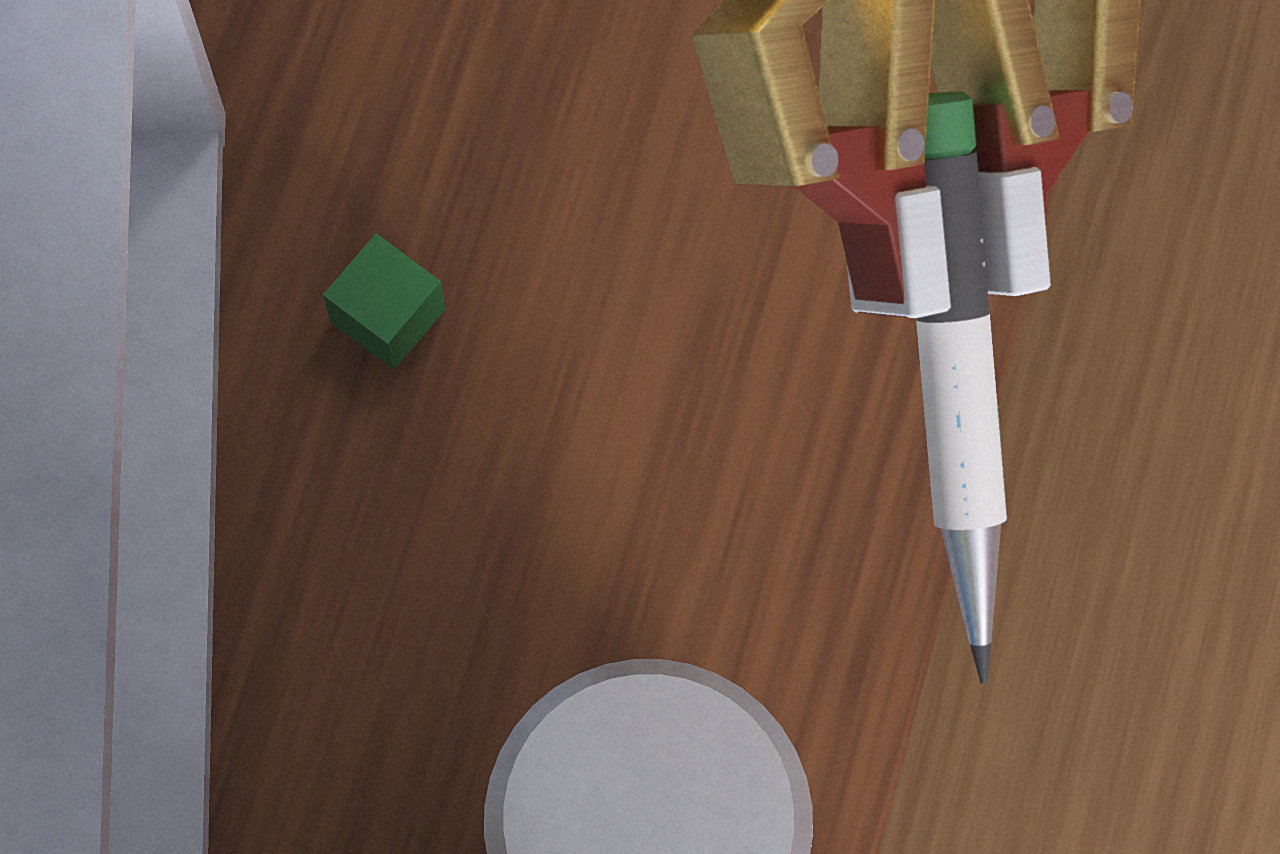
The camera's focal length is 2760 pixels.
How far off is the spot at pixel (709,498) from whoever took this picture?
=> That's 694 millimeters.
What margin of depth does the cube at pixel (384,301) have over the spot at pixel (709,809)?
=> It's 138 millimeters deeper.
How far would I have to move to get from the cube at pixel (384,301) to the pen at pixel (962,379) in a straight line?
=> 308 millimeters or so.
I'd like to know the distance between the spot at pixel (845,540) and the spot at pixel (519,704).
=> It's about 91 millimeters.
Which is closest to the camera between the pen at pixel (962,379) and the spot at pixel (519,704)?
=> Closer: the pen at pixel (962,379)
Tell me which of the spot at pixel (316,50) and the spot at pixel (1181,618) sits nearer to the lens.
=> Looks like the spot at pixel (316,50).
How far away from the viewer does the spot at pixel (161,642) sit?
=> I'd say 672 millimeters.
